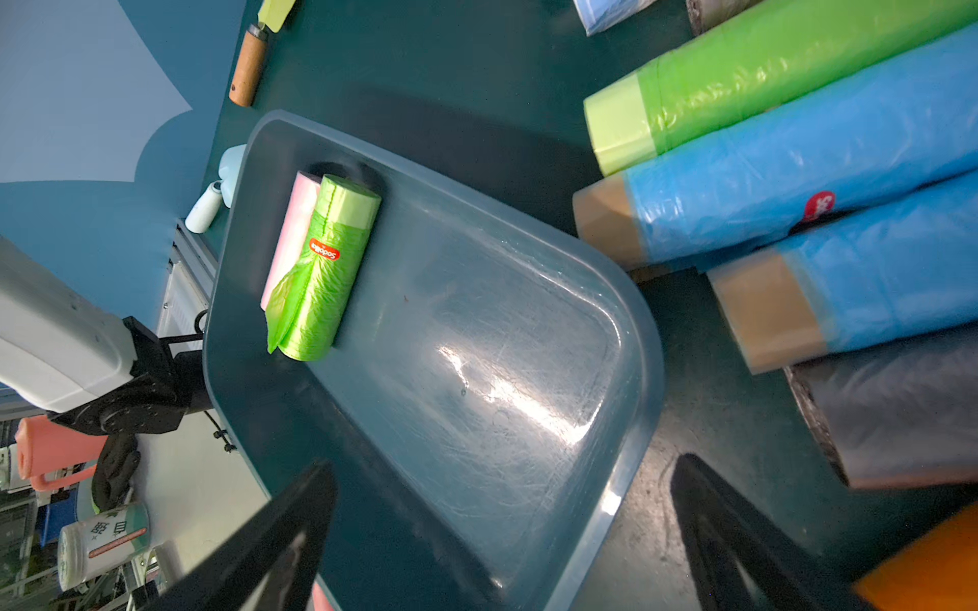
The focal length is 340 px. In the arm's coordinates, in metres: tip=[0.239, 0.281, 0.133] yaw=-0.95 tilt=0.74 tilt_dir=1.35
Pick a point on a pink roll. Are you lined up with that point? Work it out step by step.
Pink roll: pixel (307, 183)
Where the gripper would land, going straight down: (606, 399)
Gap right in the image ≈ -0.237 m
Gap up in the image ≈ 0.150 m
Image right, in the arm's axes = (cos(yaw), sin(yaw)) = (cos(-0.95), sin(-0.95)) = (0.582, -0.813)
Image up, in the arm's axes = (-sin(yaw), cos(yaw)) = (0.813, 0.582)
Move = gap right · image right + gap up · image up = -0.237 · (0.582, -0.813) + 0.150 · (0.813, 0.582) = (-0.016, 0.280) m
Goal = tip + move = (0.239, 0.281) + (-0.016, 0.280) = (0.223, 0.561) m
Distance to move = √((-0.016)² + 0.280²) = 0.280 m
Lined up (within 0.02 m)? 0.280 ≥ 0.02, so no
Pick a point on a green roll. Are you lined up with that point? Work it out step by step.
Green roll: pixel (307, 302)
Where the gripper would land, going straight down: (606, 399)
Gap right in the image ≈ -0.228 m
Gap up in the image ≈ 0.055 m
Image right, in the arm's axes = (cos(yaw), sin(yaw)) = (cos(-0.95), sin(-0.95)) = (0.582, -0.813)
Image up, in the arm's axes = (-sin(yaw), cos(yaw)) = (0.813, 0.582)
Move = gap right · image right + gap up · image up = -0.228 · (0.582, -0.813) + 0.055 · (0.813, 0.582) = (-0.088, 0.217) m
Goal = tip + move = (0.239, 0.281) + (-0.088, 0.217) = (0.151, 0.498) m
Distance to move = √((-0.088)² + 0.217²) = 0.234 m
Lined up (within 0.02 m)? 0.234 ≥ 0.02, so no
